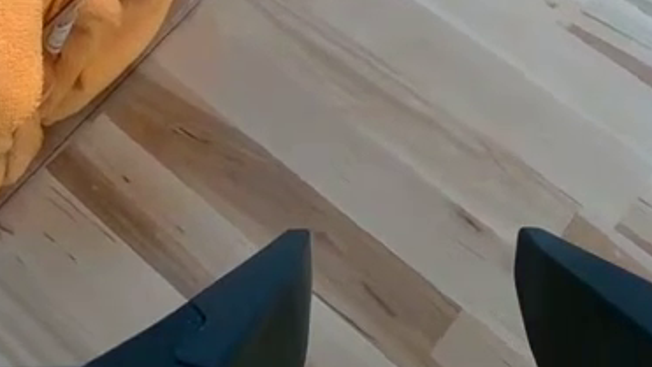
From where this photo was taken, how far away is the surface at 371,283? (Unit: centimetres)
30.5 cm.

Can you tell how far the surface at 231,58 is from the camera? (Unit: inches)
13.8 in.

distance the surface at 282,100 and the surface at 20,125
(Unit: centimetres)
13.5 cm.

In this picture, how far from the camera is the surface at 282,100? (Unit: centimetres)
34.0 cm.

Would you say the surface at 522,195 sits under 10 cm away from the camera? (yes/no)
No.

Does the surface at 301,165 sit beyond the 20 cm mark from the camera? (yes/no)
Yes.

